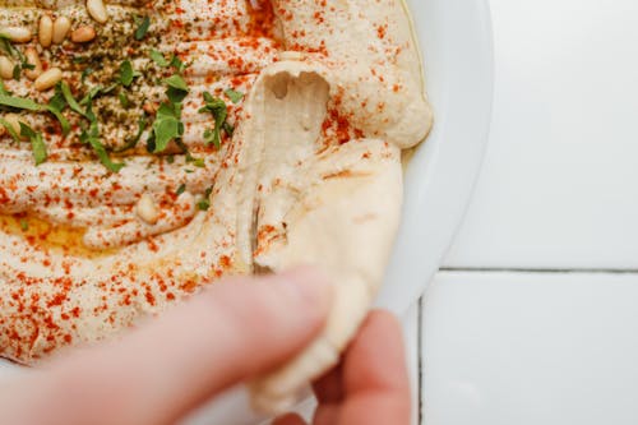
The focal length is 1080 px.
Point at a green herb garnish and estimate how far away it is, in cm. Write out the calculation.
Location: (218, 119)
Edges: (209, 93), (217, 148)
Size in the image = √((217 − 209)² + (148 − 93)²) = 56 px
Actual size ≈ 1.5 cm
Depth = focal length × actual size / size in the image = 1080 × 1.5 / 56 = 28.9 cm
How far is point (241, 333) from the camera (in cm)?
19.5
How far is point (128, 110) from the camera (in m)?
0.297
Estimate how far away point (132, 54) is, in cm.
30.0
